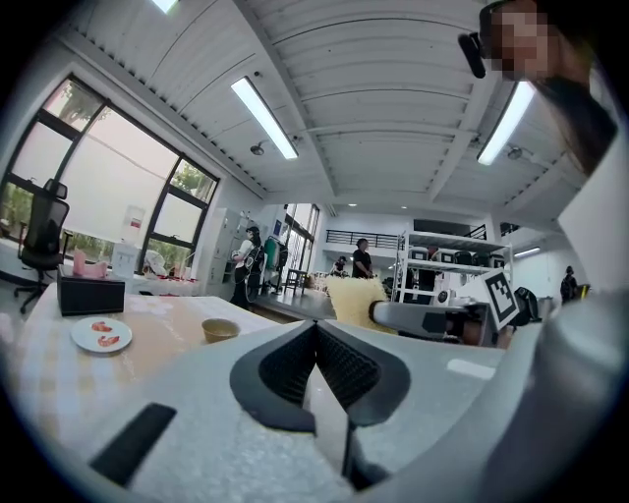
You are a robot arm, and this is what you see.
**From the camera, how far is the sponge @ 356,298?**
about 16 centimeters

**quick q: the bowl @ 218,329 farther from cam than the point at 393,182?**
no

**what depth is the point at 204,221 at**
about 262 centimeters

